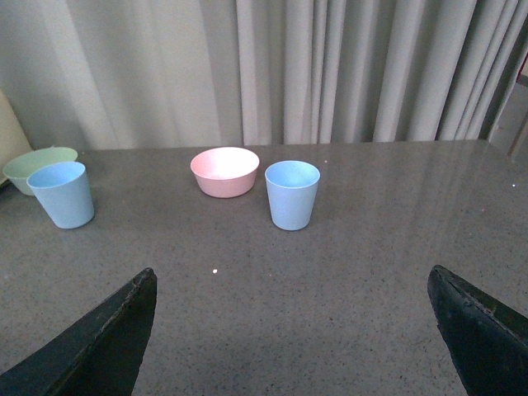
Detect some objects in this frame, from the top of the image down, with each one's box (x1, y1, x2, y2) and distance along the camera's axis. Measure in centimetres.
1. white curtain: [0, 0, 528, 149]; 64.9 cm
2. pink bowl: [191, 147, 259, 198]; 63.1 cm
3. green bowl: [2, 147, 78, 196]; 60.6 cm
4. blue cup: [265, 161, 320, 231]; 51.0 cm
5. blue cup: [27, 162, 94, 229]; 45.5 cm

